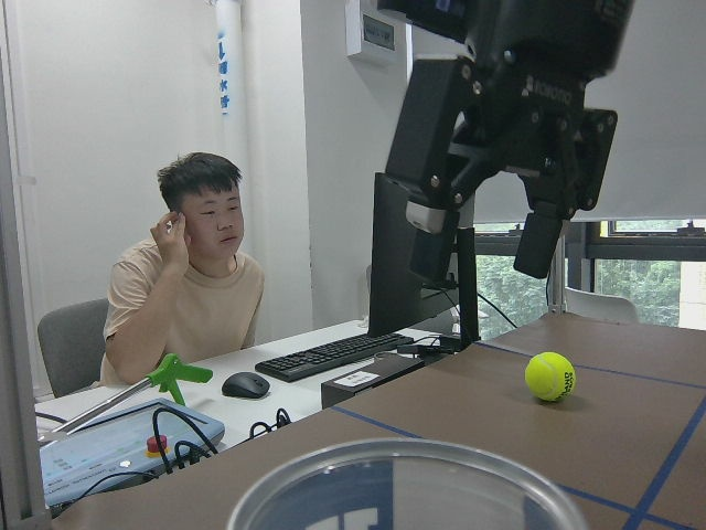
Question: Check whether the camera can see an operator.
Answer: Yes.

